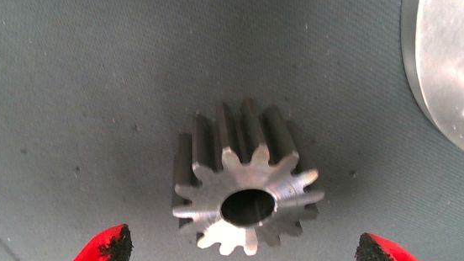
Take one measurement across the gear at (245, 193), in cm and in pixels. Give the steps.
Physical span ≈ 4.3 cm
Edges: (208, 118), (271, 246)
Apparent span = √((271 - 208)² + (246 - 118)²) = 143 px
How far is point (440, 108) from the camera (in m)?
0.093
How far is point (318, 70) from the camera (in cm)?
9.3
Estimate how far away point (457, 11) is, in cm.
7.7
